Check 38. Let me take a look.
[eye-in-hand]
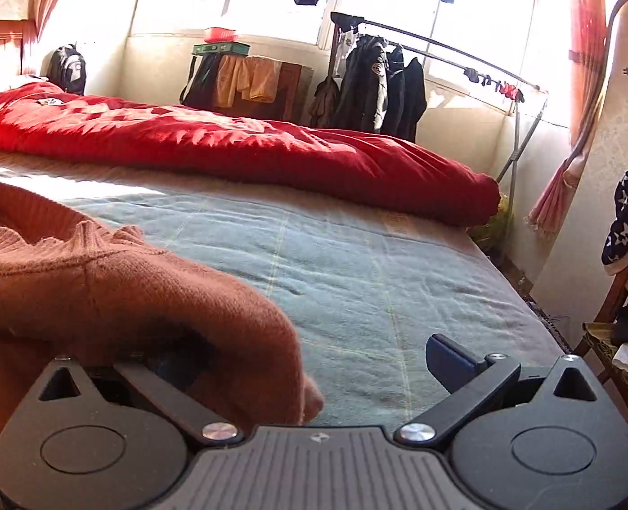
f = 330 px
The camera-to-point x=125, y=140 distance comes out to 691 mm.
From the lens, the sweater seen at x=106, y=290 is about 91 mm away.
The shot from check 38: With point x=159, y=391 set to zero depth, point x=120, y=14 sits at 1686 mm.
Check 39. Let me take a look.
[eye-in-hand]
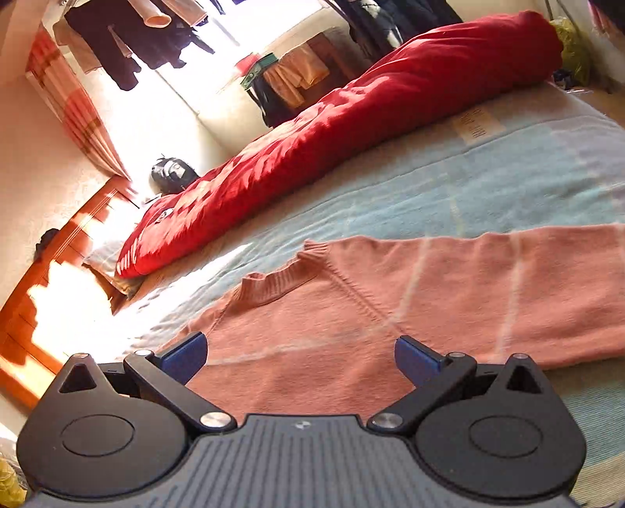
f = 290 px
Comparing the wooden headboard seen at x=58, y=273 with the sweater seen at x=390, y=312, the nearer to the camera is the sweater.
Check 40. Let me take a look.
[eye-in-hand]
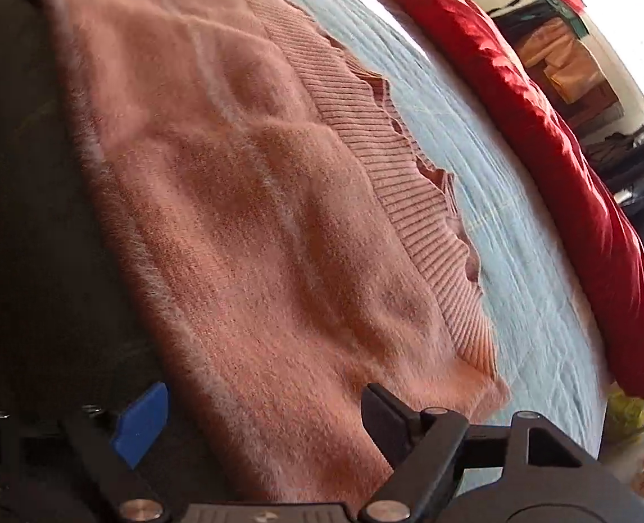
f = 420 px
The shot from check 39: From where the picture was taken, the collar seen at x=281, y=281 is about 403 mm away.
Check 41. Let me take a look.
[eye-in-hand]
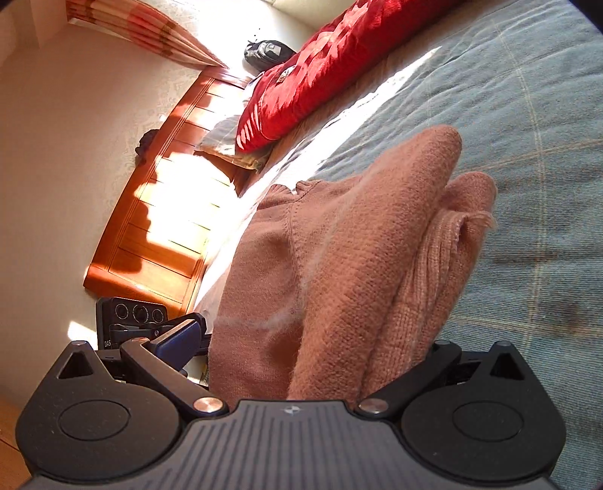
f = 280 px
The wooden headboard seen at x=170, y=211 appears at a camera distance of 1233 mm.
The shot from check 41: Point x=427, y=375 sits 69 mm from the camera.
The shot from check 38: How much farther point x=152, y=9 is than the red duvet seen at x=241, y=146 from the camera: 1181 mm.
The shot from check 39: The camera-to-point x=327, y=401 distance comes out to 228 mm.
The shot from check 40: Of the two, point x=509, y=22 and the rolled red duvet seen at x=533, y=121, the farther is point x=509, y=22.
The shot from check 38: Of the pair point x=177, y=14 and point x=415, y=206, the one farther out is point x=177, y=14.
